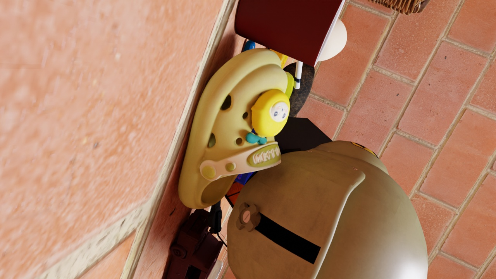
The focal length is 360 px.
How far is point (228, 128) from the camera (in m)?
0.316
